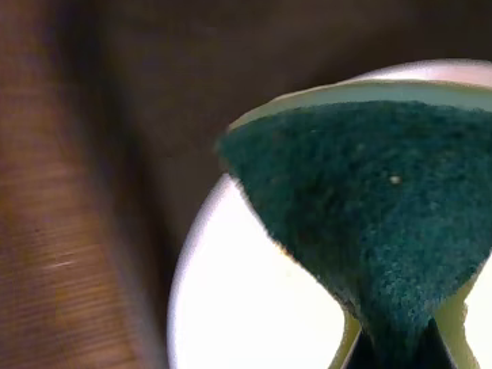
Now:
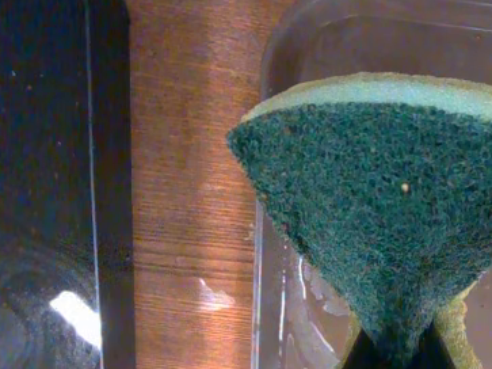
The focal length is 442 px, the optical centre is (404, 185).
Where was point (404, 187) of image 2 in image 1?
moved
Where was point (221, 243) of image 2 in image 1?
[97, 344]
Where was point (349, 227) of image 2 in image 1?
moved
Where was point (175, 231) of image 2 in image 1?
[19, 353]
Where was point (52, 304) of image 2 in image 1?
out of view
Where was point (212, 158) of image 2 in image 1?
[32, 226]
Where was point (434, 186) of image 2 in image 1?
moved
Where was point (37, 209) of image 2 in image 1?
out of view
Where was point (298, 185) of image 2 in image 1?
moved
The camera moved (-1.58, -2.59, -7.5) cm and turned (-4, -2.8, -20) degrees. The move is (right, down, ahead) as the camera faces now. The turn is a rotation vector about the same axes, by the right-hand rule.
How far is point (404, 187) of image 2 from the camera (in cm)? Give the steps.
Match in image 1: it moved, so can't triangulate
Depth by eye ≈ 7.5 cm
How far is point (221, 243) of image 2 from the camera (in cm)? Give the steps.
Match in image 1: (97, 344)
Lens distortion: too large to triangulate
Depth by eye ≈ 24.6 cm
